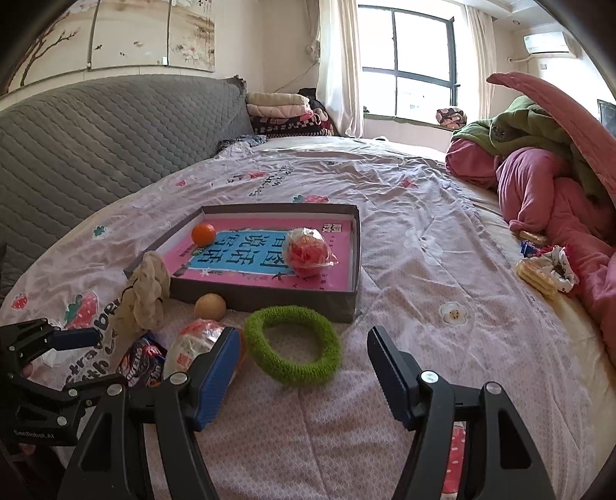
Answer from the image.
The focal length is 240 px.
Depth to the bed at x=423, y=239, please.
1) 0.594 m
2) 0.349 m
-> 2
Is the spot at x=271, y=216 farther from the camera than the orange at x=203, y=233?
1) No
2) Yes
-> 2
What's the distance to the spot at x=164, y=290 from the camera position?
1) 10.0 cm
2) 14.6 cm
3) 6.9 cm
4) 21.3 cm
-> 4
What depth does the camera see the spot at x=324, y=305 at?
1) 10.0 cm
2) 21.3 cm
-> 2
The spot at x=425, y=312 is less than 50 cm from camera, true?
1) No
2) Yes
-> 2
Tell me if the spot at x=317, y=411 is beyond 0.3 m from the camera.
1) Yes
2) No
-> 2
